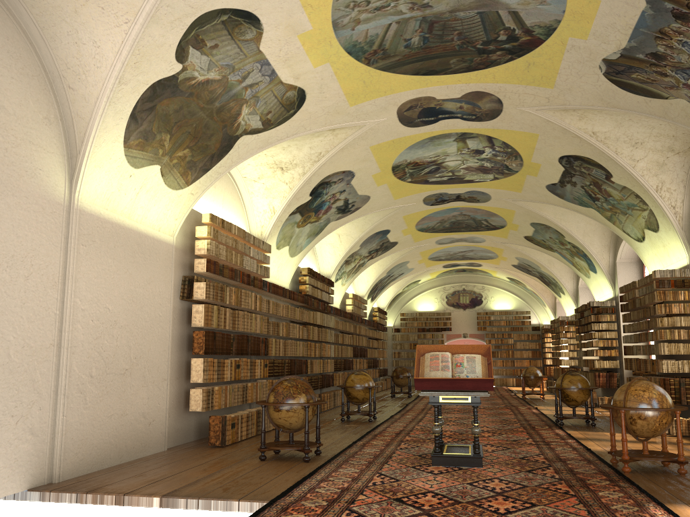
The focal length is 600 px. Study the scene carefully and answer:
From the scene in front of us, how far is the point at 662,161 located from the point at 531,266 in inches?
705

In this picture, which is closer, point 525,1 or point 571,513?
point 571,513

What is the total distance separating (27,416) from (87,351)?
1.40 m

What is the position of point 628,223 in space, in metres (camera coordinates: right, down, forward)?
(8.03, -1.34, 16.94)

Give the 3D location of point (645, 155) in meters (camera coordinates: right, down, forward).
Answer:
(7.00, -2.68, 13.90)

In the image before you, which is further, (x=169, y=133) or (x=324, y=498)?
(x=169, y=133)

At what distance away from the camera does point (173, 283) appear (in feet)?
39.4

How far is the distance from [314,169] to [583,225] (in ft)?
36.6

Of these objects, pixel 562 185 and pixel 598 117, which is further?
pixel 562 185

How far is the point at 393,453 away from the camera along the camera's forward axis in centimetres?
1092

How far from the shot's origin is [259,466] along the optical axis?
383 inches

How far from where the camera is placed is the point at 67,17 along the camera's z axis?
26.7 feet

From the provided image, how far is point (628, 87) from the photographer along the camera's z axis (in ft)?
36.4

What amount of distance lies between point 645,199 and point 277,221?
9486 millimetres

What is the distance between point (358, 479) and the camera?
854 cm

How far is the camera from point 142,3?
7993 mm

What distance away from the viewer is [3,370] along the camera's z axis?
7.68 metres

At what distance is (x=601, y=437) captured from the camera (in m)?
13.3

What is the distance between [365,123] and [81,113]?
6906mm

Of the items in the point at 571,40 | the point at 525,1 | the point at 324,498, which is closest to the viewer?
the point at 324,498

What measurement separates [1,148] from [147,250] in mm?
3636

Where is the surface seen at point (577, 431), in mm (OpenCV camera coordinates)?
(5631, 3903, 14493)

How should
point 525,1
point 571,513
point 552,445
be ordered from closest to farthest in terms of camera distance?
point 571,513, point 525,1, point 552,445
